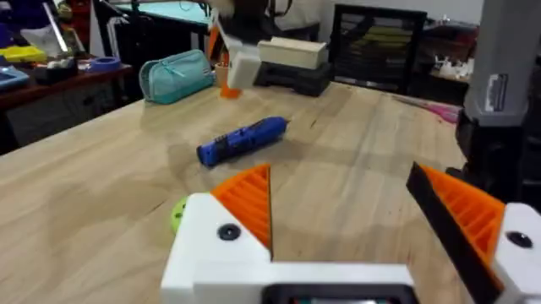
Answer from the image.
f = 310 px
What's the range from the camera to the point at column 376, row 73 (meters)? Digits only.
1.81
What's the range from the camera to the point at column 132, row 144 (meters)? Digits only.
0.59
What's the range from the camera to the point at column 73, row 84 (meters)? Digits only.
1.21
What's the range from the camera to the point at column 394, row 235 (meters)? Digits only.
0.43
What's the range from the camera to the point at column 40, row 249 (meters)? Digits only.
0.37
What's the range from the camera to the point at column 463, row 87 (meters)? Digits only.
1.80
